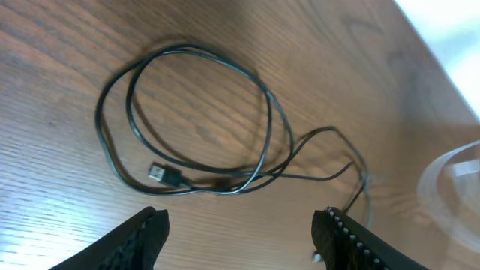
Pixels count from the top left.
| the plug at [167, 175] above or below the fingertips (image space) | above |
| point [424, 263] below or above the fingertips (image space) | below |
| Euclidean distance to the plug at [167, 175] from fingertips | 17.0 centimetres |
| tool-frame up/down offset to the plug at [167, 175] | 7.4 centimetres down |
